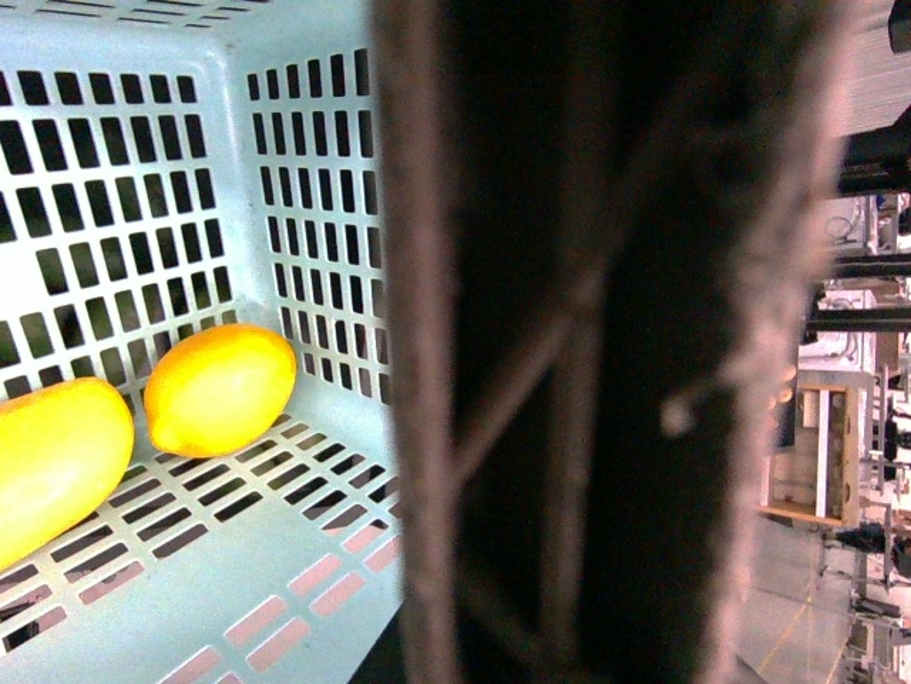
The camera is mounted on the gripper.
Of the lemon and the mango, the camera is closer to the mango.
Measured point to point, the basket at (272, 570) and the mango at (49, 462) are 4.1 inches apart.
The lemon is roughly 3.0 inches across.
